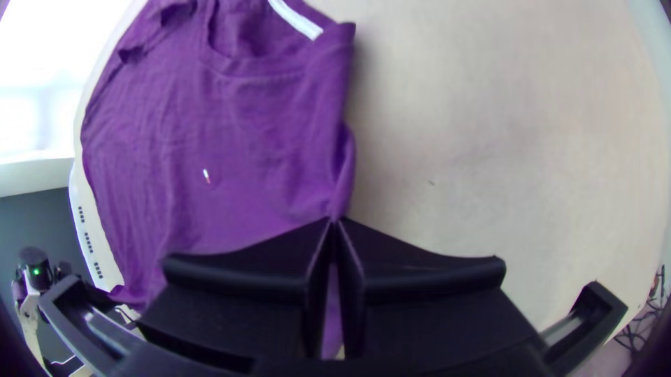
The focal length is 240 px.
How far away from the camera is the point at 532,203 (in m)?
0.11

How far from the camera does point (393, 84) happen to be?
0.13 metres

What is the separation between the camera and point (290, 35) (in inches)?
5.83

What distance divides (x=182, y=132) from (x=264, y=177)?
0.342 feet

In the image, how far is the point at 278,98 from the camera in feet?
0.48

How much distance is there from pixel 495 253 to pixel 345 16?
18.2 cm

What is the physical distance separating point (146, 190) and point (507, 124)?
13.70 inches

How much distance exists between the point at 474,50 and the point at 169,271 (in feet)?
0.55

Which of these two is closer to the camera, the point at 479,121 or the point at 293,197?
the point at 479,121

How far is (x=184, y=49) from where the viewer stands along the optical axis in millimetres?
184

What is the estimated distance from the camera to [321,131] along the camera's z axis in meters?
0.13

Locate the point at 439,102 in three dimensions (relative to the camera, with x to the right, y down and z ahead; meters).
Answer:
(0.059, -0.033, 0.125)

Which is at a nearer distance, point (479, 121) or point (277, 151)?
point (479, 121)

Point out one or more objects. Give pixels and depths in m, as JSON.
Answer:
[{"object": "white neck strip", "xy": [298, 20], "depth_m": 0.145}]

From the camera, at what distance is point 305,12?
0.14 metres

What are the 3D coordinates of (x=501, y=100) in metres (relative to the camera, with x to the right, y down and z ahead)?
(0.096, -0.035, 0.113)

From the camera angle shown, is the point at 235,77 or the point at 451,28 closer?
the point at 451,28

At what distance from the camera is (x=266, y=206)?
0.16 meters
